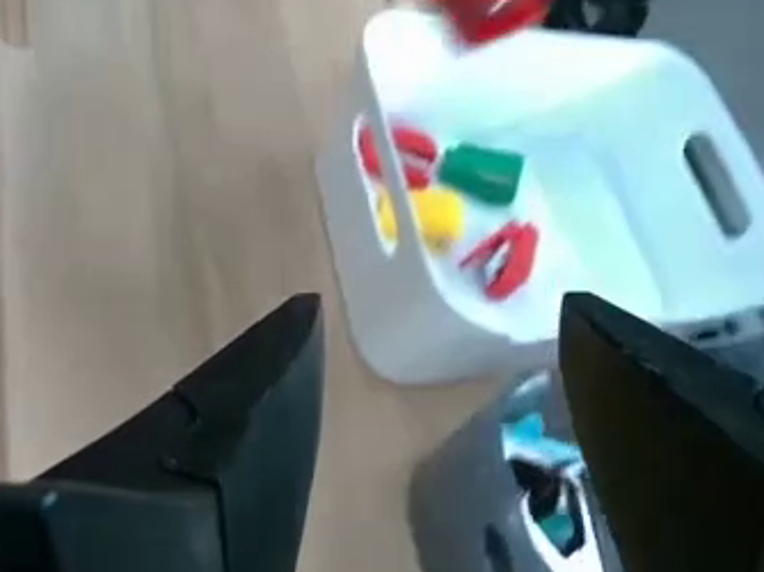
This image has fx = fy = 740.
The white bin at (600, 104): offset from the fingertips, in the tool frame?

right by 10.5 centimetres, down by 3.7 centimetres, forward by 29.2 centimetres

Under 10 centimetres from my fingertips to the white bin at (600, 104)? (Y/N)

N

